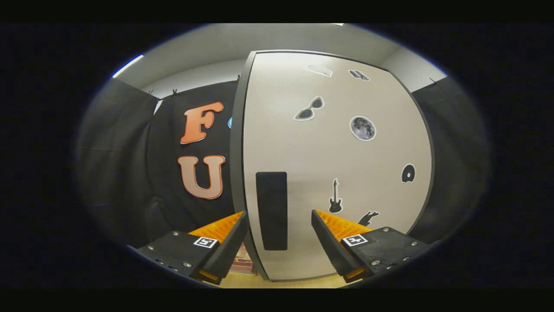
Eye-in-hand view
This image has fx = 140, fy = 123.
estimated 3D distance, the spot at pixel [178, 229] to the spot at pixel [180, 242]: 1005 mm.
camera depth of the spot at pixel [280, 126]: 170 mm.
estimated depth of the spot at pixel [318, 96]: 174 mm.
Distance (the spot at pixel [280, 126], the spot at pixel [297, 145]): 35 mm.
